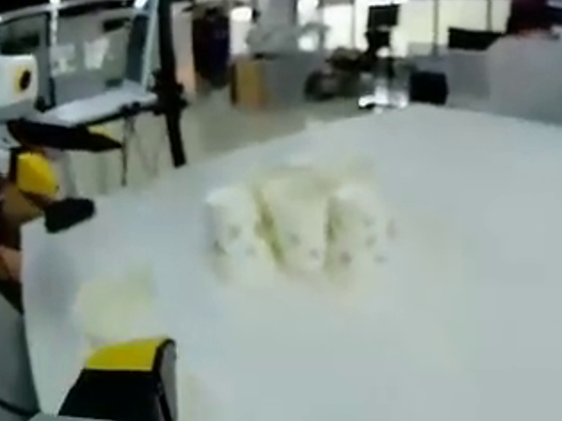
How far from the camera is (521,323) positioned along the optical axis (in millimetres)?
261

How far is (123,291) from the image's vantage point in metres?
0.259

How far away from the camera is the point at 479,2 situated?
13.677ft

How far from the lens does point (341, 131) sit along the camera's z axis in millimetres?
904

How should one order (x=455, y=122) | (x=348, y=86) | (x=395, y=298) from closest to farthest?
(x=395, y=298) < (x=455, y=122) < (x=348, y=86)

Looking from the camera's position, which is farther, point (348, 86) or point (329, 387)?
point (348, 86)

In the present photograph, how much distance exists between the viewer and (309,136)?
2.896ft

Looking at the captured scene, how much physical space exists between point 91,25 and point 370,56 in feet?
14.269

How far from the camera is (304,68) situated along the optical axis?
512.8 cm

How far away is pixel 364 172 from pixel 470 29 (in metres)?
5.243

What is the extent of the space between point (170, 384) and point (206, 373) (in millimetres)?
193

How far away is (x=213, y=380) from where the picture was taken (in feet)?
0.881

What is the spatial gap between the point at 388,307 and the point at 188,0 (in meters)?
6.014

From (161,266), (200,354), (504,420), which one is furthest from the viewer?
(161,266)

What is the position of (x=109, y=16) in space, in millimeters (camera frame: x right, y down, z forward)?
(-2909, -2829, 4964)

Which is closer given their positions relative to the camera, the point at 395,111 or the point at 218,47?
the point at 395,111

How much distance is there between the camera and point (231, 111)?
17.577ft

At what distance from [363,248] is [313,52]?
529.9 centimetres

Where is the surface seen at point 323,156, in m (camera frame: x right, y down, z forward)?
(0.083, -0.107, 0.736)

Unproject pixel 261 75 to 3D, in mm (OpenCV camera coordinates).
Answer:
(-338, -1846, 5065)

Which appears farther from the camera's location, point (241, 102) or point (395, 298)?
point (241, 102)

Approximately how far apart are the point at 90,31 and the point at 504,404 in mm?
6308

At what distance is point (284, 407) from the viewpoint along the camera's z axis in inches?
9.43
